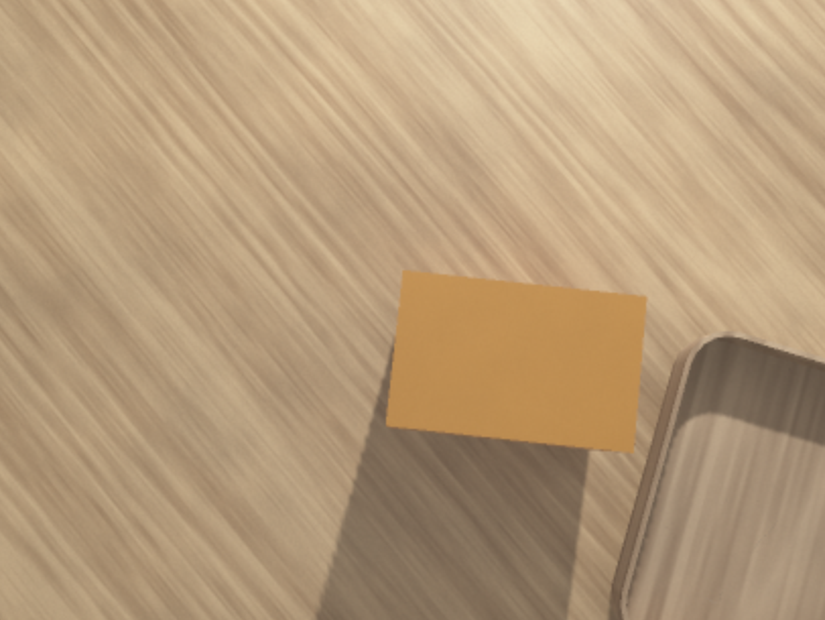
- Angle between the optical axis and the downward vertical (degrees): 7°
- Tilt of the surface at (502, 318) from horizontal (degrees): 0°
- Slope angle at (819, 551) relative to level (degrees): 0°
